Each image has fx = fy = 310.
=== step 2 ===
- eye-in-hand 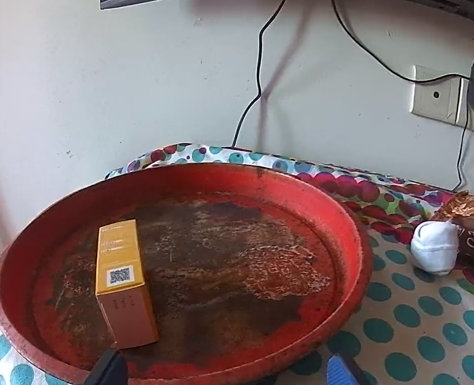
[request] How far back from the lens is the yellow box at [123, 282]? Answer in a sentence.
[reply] The picture puts the yellow box at [123, 282] at a depth of 0.166 metres.
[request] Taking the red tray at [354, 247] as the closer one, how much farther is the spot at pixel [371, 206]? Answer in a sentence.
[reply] Behind the red tray at [354, 247], at a greater camera distance, sits the spot at pixel [371, 206], by 0.138 metres.
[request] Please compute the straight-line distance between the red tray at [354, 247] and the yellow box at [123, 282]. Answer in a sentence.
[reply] The distance separating the red tray at [354, 247] and the yellow box at [123, 282] is roughly 0.177 metres.
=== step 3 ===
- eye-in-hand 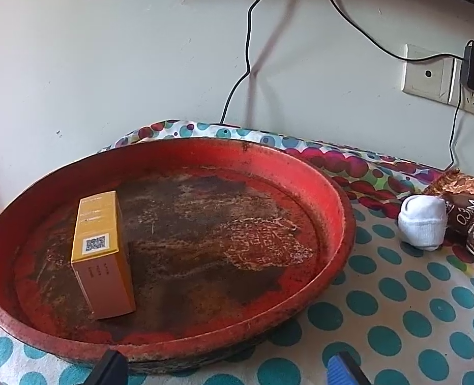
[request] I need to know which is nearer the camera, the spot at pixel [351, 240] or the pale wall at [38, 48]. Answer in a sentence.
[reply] Of the spot at pixel [351, 240] and the pale wall at [38, 48], nearest the camera position is the spot at pixel [351, 240].
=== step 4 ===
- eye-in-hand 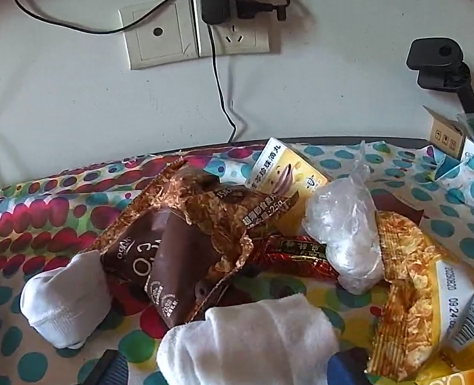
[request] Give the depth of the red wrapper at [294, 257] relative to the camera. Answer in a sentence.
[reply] The camera is separated from the red wrapper at [294, 257] by 0.197 metres.
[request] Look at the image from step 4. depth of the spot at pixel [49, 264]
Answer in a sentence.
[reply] The distance from the camera to the spot at pixel [49, 264] is 0.232 metres.
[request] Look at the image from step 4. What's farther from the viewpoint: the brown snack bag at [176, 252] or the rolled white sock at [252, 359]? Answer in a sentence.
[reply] Checking the brown snack bag at [176, 252] against the rolled white sock at [252, 359], the farther from the camera turns out to be the brown snack bag.
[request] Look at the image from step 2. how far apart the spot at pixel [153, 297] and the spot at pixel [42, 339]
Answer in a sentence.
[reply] Measured in 3D, the distance from the spot at pixel [153, 297] to the spot at pixel [42, 339] is 0.095 metres.
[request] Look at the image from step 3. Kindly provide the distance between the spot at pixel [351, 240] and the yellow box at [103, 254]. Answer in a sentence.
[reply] The spot at pixel [351, 240] and the yellow box at [103, 254] sit about 0.157 metres from each other.
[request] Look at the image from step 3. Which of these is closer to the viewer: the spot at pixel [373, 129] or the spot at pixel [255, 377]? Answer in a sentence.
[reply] Of the spot at pixel [255, 377] and the spot at pixel [373, 129], the one nearer the lens is the spot at pixel [255, 377].
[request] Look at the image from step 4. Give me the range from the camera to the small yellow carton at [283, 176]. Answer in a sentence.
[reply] The small yellow carton at [283, 176] is at a depth of 0.241 metres.
